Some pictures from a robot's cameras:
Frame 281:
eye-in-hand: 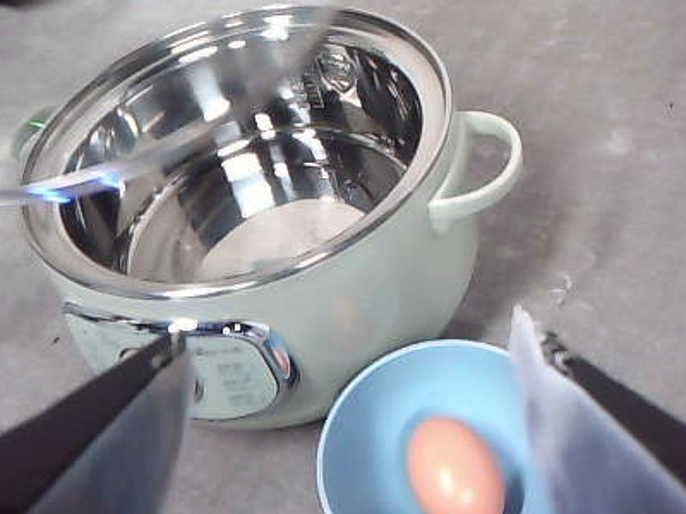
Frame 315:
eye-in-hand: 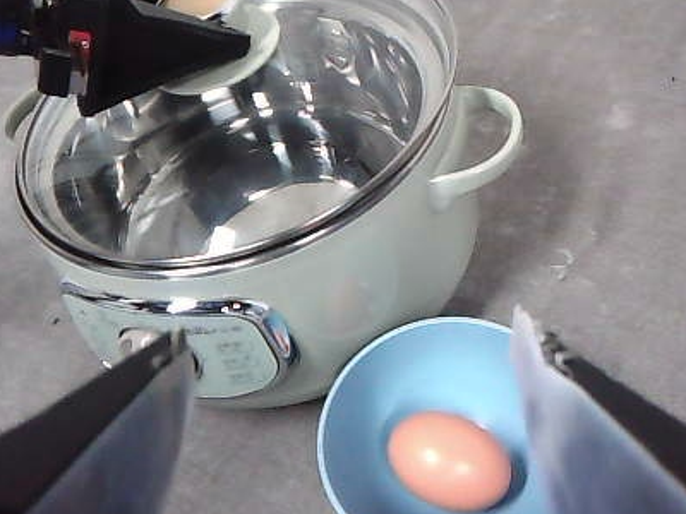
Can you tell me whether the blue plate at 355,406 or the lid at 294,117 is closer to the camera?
The blue plate is nearer.
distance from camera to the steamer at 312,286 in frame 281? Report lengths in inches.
Somewhere near 13.8 in.
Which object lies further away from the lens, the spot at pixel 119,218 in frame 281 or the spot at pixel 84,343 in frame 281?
The spot at pixel 119,218 in frame 281 is deeper.
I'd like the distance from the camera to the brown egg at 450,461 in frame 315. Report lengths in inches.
Roughly 14.3 in from the viewpoint.
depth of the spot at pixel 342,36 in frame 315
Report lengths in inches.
Close to 18.3 in.
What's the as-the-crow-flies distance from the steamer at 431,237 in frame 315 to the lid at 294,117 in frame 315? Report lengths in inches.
Best guess: 6.7 in.
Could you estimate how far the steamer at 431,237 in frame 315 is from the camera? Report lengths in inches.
The camera is 15.3 in from the steamer at 431,237 in frame 315.
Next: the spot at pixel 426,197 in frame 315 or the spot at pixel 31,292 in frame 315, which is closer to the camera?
The closer one is the spot at pixel 426,197 in frame 315.
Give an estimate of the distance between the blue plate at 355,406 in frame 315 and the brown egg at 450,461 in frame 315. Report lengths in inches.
Roughly 2.1 in.
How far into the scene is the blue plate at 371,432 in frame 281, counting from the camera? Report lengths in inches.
It's 15.6 in away.
